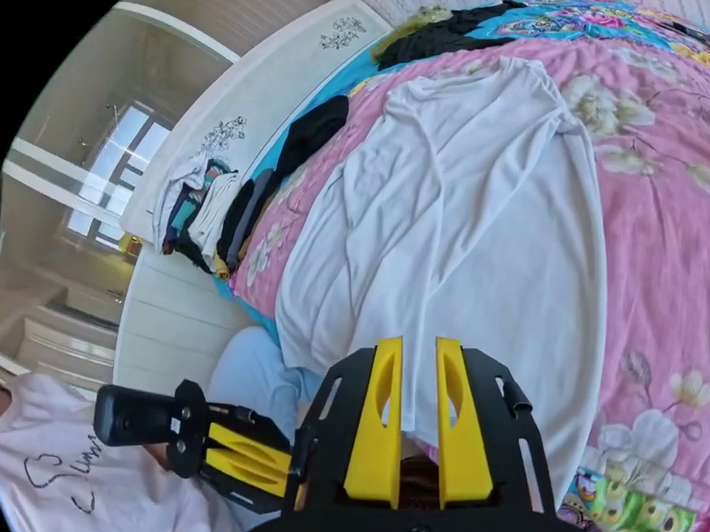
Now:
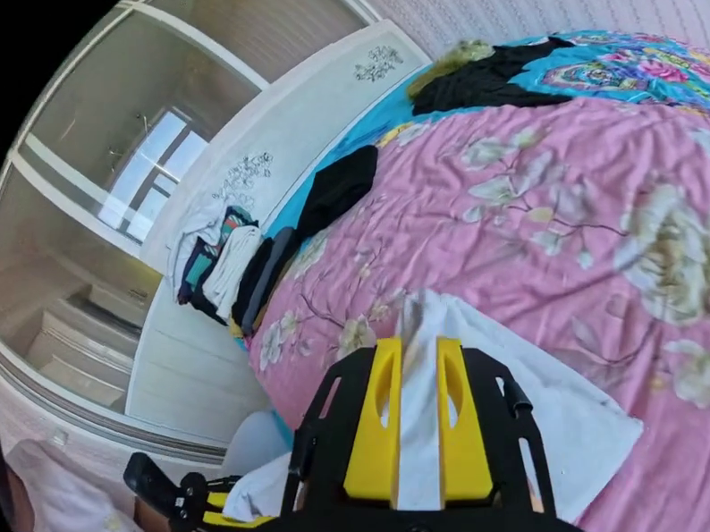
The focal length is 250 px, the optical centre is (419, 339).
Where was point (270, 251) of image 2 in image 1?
[252, 191]
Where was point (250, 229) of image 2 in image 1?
[231, 176]
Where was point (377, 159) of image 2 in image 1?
[348, 104]
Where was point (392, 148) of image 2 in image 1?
[361, 94]
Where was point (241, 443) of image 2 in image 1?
[230, 352]
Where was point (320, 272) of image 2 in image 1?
[304, 187]
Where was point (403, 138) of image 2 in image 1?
[371, 85]
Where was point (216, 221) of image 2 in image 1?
[200, 169]
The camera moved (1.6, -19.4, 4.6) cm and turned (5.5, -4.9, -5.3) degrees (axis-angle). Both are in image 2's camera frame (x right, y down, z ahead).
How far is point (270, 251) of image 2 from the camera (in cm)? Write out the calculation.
Match in image 1: (252, 191)
Lens distortion: too large to triangulate
Depth by eye ≈ 67.0 cm
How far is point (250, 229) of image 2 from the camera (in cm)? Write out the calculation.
Match in image 1: (231, 176)
Lens distortion: too large to triangulate
Depth by eye ≈ 67.3 cm
